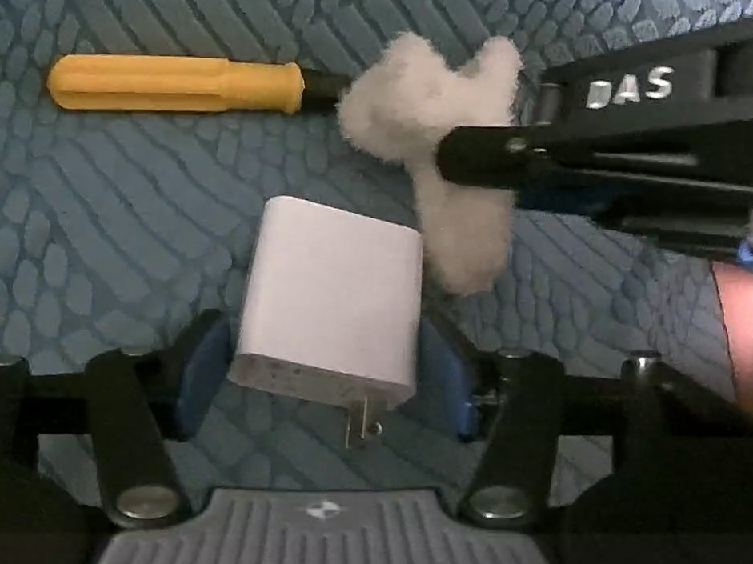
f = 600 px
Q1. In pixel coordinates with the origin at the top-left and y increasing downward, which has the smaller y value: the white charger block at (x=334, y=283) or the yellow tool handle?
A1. The yellow tool handle

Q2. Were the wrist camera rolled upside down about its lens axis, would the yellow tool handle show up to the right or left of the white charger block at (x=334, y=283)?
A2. Right

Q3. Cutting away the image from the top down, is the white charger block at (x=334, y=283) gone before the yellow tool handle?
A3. No

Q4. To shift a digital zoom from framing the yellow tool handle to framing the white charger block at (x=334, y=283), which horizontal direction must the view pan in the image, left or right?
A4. Right

